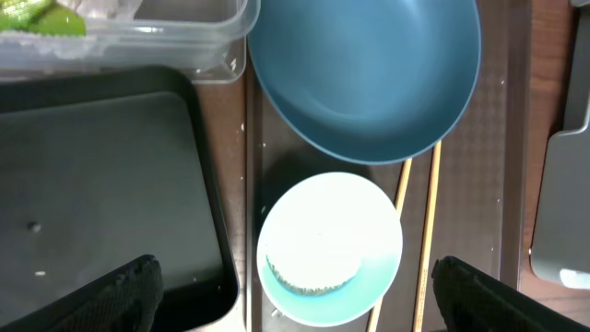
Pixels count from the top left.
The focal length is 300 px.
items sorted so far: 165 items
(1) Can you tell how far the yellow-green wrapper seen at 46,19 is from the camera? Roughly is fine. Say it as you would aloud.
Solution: five inches
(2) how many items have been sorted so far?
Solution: 165 items
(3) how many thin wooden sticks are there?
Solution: two sticks
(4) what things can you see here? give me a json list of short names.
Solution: ["blue bowl", "light teal bowl with something white in it", "pair of thin wooden sticks", "clear plastic container", "black tray", "brown tray", "grey object at the right edge", "gripper fingers"]
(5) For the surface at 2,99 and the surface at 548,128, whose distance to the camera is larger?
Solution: the surface at 548,128
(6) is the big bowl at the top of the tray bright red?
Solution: no, the big bowl at the top is blue.
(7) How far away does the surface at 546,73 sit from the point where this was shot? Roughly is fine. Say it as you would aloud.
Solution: fourteen inches
